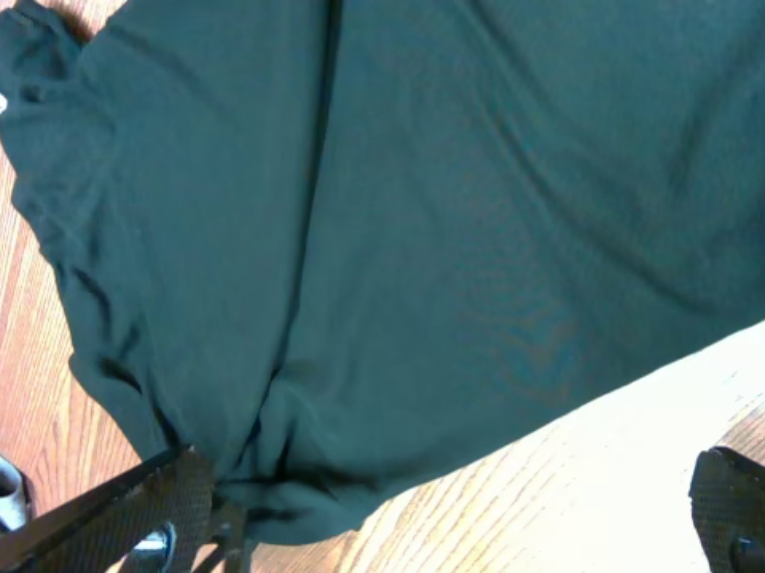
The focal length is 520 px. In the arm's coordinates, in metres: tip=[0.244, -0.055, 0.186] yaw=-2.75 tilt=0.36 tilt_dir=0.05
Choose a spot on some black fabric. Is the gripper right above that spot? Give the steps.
Black fabric: at (402, 214)
Where the gripper would land: (575, 243)
Offset right in the picture ~ -0.100 m
Offset up in the picture ~ 0.009 m
Picture right, in the arm's axes = (cos(yaw), sin(yaw)) = (cos(-2.75), sin(-2.75)) = (-0.924, -0.382)
Picture up, in the arm's axes = (-sin(yaw), cos(yaw)) = (0.382, -0.924)
Move = offset right * picture right + offset up * picture up = -0.100 * (-0.924, -0.382) + 0.009 * (0.382, -0.924) = (0.096, 0.030) m
New position = tip + move = (0.244, -0.055) + (0.096, 0.030) = (0.340, -0.025) m
Length of the move = sqrt(0.096**2 + 0.030**2) = 0.101 m
Lined up (within 0.02 m)? 0.101 >= 0.02, so no
